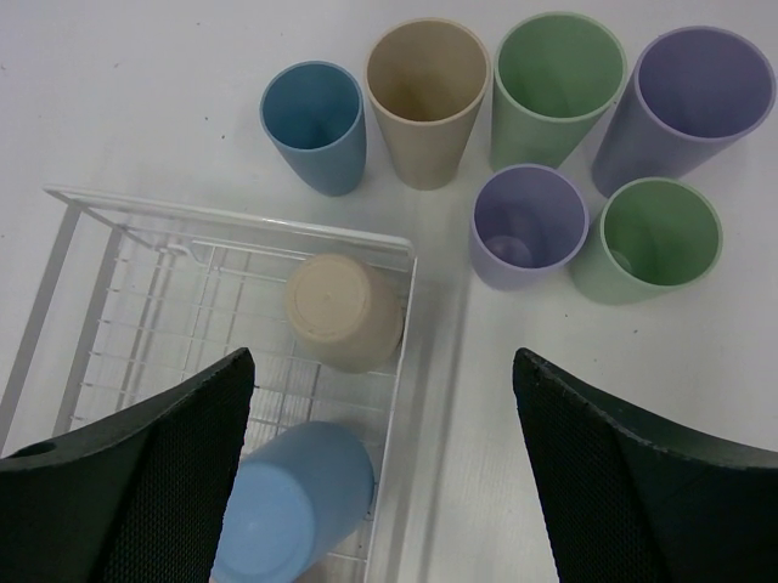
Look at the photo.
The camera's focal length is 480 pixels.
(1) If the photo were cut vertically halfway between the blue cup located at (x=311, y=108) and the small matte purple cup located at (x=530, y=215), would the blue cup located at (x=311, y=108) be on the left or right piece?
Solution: Left
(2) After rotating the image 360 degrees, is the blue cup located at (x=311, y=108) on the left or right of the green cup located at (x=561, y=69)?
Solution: Left
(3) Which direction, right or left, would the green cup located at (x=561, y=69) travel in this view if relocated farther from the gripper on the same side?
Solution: Right
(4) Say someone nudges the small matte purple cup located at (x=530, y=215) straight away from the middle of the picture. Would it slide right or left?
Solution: Right
